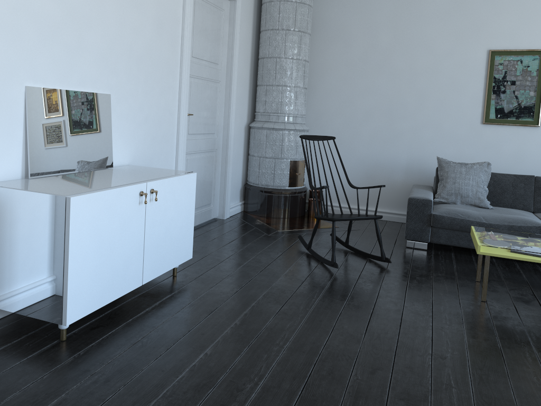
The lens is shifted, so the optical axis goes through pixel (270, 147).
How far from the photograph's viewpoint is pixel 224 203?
508 cm

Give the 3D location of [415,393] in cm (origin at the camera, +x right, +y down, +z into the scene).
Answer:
(63, 107, 202)

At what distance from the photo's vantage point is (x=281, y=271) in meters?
3.49

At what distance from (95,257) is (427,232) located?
307cm

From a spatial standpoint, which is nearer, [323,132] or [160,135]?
[160,135]

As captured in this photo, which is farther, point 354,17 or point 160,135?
point 354,17

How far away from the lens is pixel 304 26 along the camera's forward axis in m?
5.32

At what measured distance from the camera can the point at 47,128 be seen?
2653mm

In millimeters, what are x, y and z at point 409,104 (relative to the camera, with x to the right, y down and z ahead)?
(1616, -496, 5423)

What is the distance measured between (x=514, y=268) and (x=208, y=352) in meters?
2.92

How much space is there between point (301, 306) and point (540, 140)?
359 cm

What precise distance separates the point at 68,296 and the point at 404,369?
162 cm

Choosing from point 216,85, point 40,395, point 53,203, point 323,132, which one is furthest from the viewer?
point 323,132

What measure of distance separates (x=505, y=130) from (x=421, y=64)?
45.9 inches

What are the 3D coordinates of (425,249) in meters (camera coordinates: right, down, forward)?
(1.45, 0.95, 4.34)

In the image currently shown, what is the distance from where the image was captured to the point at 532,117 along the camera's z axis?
5.00m

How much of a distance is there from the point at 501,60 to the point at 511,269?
2.34m

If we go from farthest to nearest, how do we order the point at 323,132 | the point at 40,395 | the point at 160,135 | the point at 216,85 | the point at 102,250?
the point at 323,132 > the point at 216,85 > the point at 160,135 > the point at 102,250 > the point at 40,395

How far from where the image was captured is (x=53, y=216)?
2174mm

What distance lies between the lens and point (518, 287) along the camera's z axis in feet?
11.3

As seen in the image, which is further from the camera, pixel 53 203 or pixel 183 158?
pixel 183 158

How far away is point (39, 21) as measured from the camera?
2580 millimetres

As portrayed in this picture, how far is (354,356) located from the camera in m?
2.30
